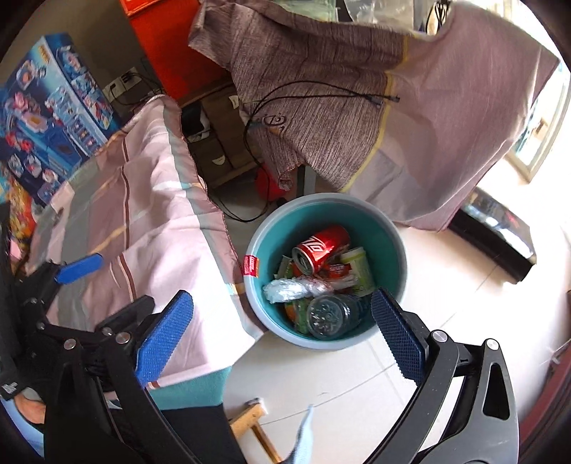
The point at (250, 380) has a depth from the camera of 59.1cm.
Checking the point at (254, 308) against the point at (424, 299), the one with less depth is the point at (254, 308).
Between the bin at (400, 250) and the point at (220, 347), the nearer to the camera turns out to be the point at (220, 347).
